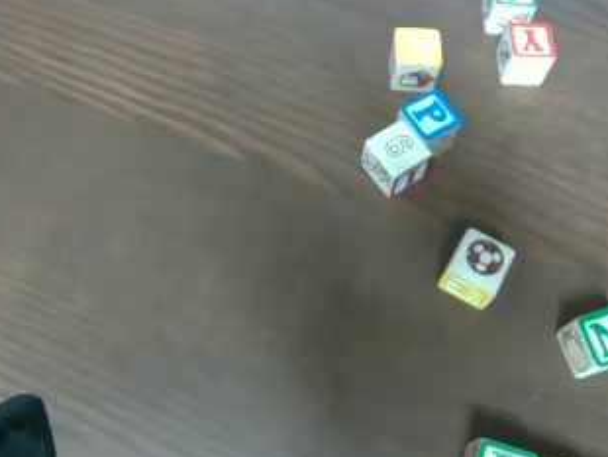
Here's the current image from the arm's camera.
> Would you be wrong to say the pale wooden cube @ x=479, y=265 is in neither the centre nor the left of the picture?
Options: no | yes
no
> For someone behind the camera facing the same way, is the pale wooden cube @ x=479, y=265 on their right-hand side?
Options: no | yes
yes
